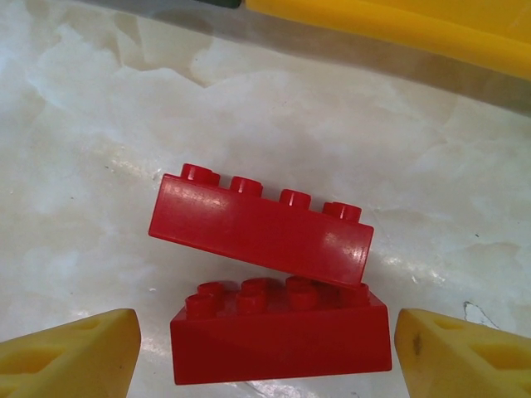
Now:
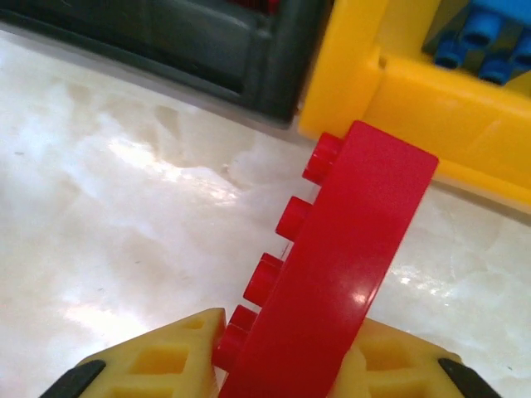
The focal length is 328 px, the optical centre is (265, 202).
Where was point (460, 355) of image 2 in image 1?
[429, 228]
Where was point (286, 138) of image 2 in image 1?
[242, 34]
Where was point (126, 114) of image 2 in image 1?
[85, 24]
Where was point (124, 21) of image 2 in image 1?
out of view
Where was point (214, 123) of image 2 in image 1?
[172, 26]
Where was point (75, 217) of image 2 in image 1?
[42, 129]
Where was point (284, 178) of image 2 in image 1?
[243, 72]
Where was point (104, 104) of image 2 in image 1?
[62, 16]
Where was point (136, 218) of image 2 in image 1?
[102, 124]
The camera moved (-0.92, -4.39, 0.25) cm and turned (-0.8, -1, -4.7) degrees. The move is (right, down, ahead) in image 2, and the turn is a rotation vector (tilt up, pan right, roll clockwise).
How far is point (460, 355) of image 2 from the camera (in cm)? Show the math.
Match in image 1: (429, 228)
Lens distortion: small
Corrected for the turn = (429, 228) rotated by (0.8, 1, 4.7) degrees = (433, 237)
Shift in y = 237 - 355 = -118 px
Pixels from centre = 237 - 202 = 35 px
Depth = (focal length * move down - pixels from centre * move ahead) / shift = (328 * (-4.39) - 35 * 0.25) / (-118) = (-1439.92 - 8.75) / (-118) = -1448.67 / (-118) = 12.3 cm
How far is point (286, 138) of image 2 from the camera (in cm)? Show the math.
Match in image 1: (242, 34)
Lens distortion: small
Corrected for the turn = (242, 34) rotated by (0.8, 1, 4.7) degrees = (262, 27)
Shift in y = 27 - 138 = -111 px
Pixels from centre = 27 - 202 = -175 px
Depth = (focal length * move down - pixels from centre * move ahead) / shift = (328 * (-4.39) - (-175) * 0.25) / (-111) = (-1439.92 - (-43.75)) / (-111) = -1396.17 / (-111) = 12.6 cm
